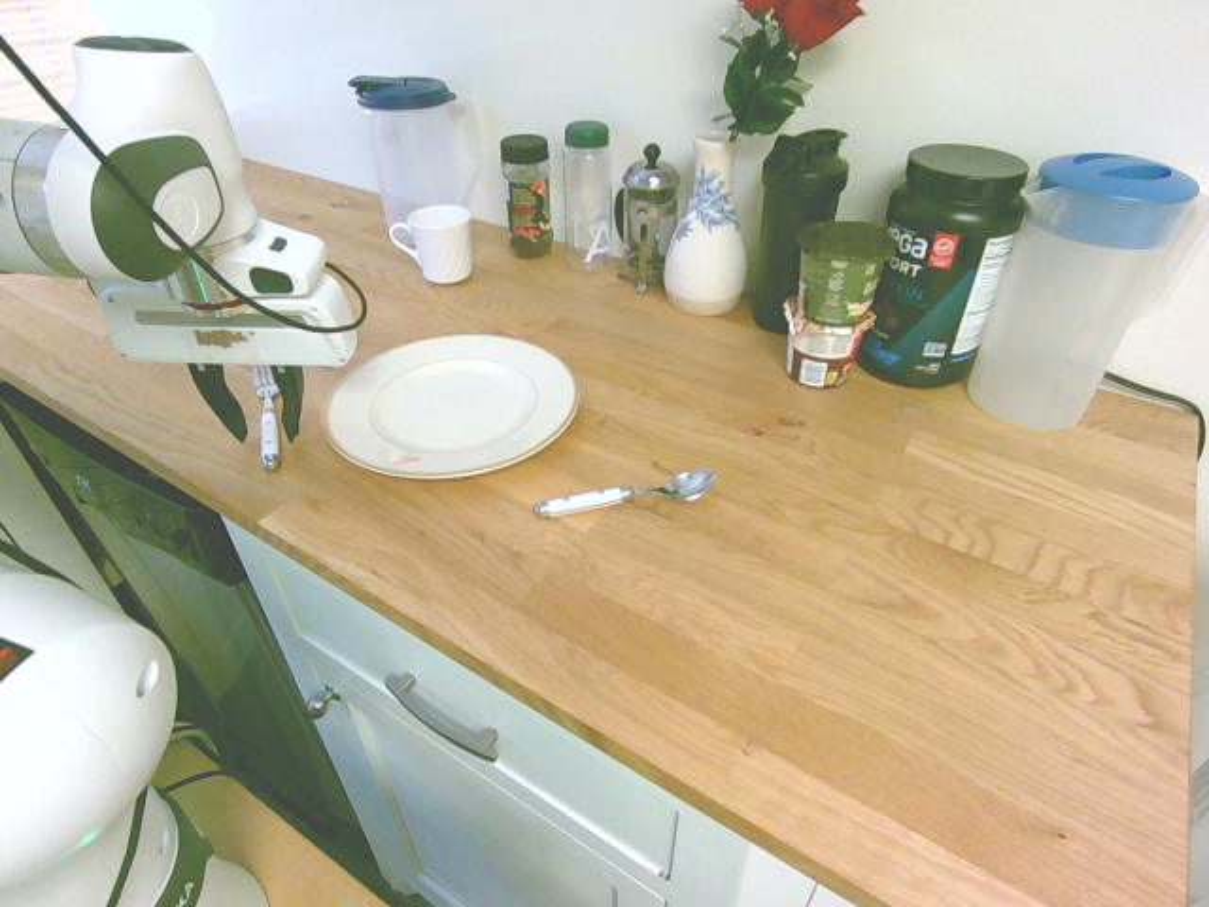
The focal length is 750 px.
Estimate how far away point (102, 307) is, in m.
0.61
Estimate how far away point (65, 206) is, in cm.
43.9
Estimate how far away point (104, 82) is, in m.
0.47
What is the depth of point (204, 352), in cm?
64.2
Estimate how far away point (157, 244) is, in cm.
46.7
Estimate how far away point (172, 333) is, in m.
0.63
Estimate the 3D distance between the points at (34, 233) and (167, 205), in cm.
7.5
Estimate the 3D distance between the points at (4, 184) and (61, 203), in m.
0.04
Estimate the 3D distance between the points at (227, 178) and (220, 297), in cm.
9.1
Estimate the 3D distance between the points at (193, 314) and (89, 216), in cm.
18.6
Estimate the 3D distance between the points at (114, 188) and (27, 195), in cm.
5.0
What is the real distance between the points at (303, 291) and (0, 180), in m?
0.20
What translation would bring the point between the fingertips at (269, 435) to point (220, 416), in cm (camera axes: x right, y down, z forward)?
-3.2, -1.7, -3.0
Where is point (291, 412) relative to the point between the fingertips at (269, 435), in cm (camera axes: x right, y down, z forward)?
3.5, -2.0, -3.2
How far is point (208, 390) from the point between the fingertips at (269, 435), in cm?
7.2
